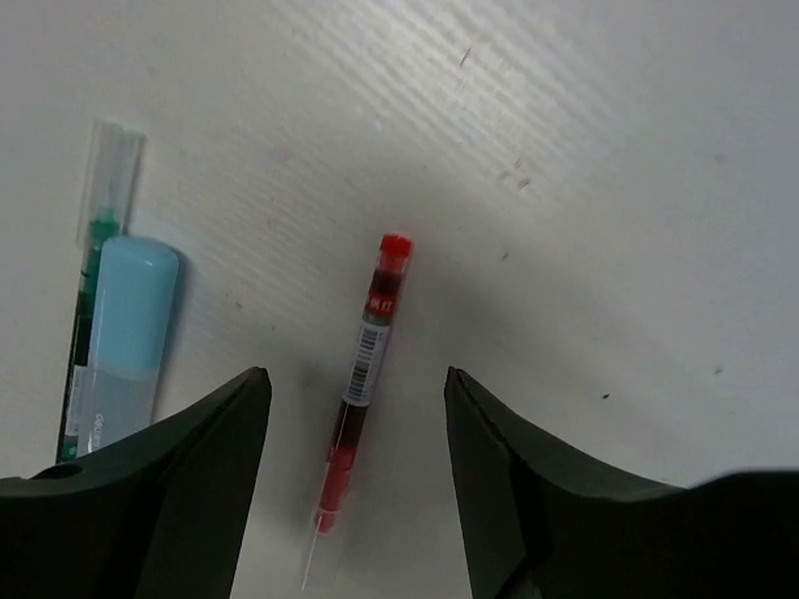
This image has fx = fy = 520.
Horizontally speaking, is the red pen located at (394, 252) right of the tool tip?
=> Yes
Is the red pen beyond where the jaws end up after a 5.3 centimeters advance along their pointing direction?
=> No
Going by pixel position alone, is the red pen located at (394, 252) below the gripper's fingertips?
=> No
